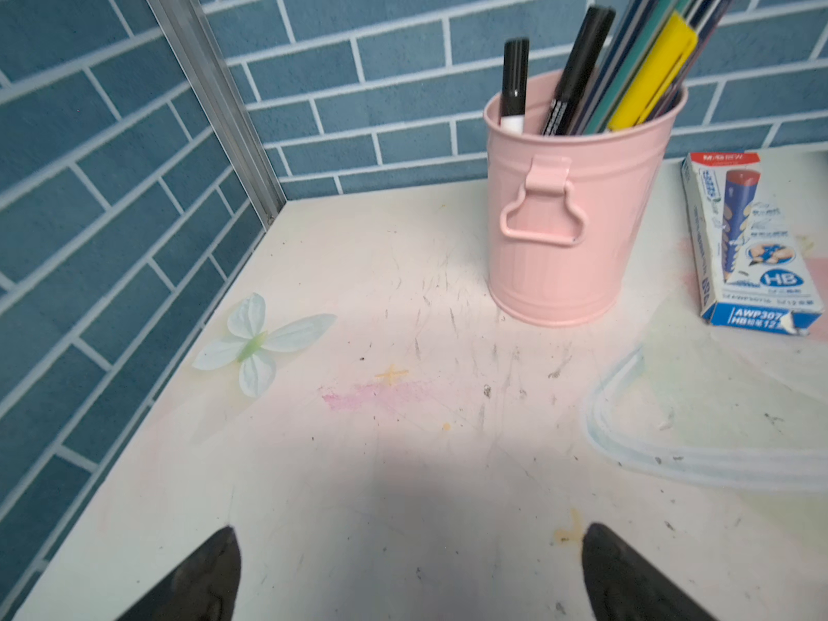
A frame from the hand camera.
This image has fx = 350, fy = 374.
- So is the pink pen cup near (567, 186) left of the fingers, or right of them?
= right
- So is the pencil box near (757, 292) left of the fingers, or right of them?
= right
- How far forward of the tool tip is the pencil box near (757, 292), along the tool axis, in cm? Digits only.
= 13.7
- I'm the arm. In my wrist camera, how far is the pencil box near (757, 292) above or below where I'm pointing, in cm? Digits only. Positive means up.
= 1.3
- Would you say the end effector should go up or down, in its camera view, to point directly at the pink pen cup near (567, 186)?
= up
